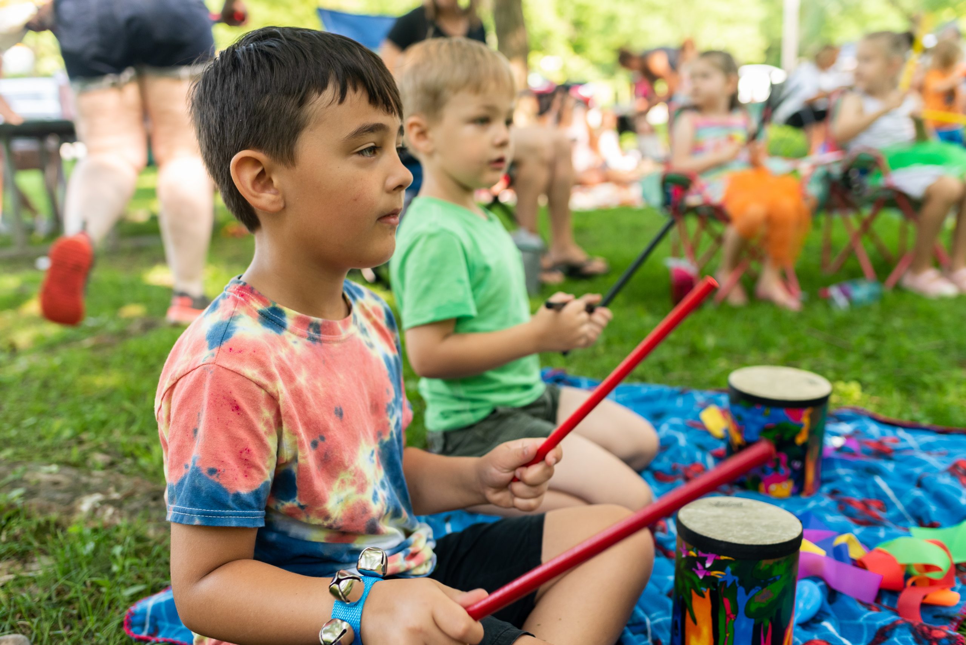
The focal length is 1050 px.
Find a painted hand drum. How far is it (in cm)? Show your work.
Position in the image: (782, 424)
Edge pixels: (767, 366), (794, 494)
Span in pixels = √((794 - 767)² + (494 - 366)²) = 131 px
Physical span ≈ 18.6 cm
Distance from the camera = focal length · physical span / span in pixels = 1050 · 18.6 / 131 = 149.1 cm
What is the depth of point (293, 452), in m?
0.99
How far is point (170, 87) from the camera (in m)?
2.18
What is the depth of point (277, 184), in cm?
100.6
